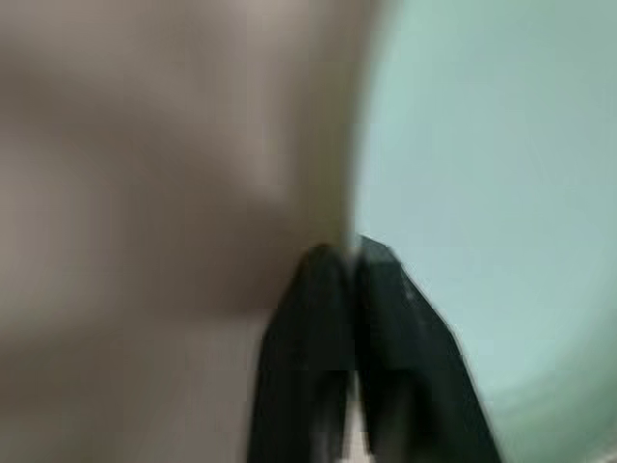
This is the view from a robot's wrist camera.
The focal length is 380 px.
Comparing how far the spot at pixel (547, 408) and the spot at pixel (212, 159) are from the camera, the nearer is the spot at pixel (212, 159).
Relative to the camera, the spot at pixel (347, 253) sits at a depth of 0.084 meters.
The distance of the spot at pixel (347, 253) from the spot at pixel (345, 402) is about 0.032 meters.
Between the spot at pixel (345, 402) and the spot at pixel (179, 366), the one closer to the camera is the spot at pixel (345, 402).
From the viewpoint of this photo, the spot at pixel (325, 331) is 0.064 meters away.
